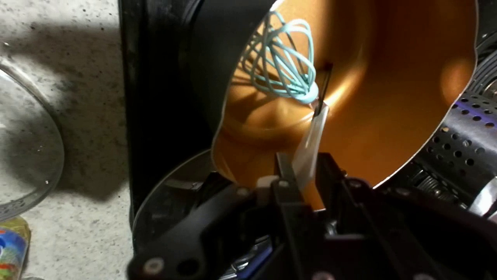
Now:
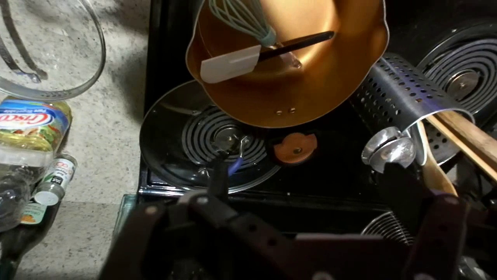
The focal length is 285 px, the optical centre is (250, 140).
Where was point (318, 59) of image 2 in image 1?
[347, 97]
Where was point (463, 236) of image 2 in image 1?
on the gripper
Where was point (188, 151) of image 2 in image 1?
hidden
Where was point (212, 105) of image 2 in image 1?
[222, 178]
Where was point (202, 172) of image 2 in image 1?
hidden
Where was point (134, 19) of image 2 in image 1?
[100, 90]
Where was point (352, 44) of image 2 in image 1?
[403, 76]
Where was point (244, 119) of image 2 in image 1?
hidden
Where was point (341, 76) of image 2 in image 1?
[395, 118]
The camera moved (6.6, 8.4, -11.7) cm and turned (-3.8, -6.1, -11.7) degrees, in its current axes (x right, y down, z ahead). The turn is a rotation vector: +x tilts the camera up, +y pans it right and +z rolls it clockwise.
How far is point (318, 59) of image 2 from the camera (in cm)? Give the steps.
Same point in image 1: (347, 97)
Lens distortion: small
Corrected for the turn = (347, 97) rotated by (3.8, 6.1, 11.7) degrees = (393, 100)
Parallax in x = 393 - 318 = 75 px
Pixels from centre = 393 - 250 = 143 px
Depth = (focal length * move right - pixels from centre * move ahead) / parallax = (285 * 6.6 - 143 * (-11.7)) / 75 = (1881 - (-1673.1)) / 75 = 3554.1 / 75 = 47.4 cm
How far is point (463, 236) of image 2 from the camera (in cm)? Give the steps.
Same point in image 1: it moves with the camera, so can't triangulate
Estimated depth ~ 8.8 cm
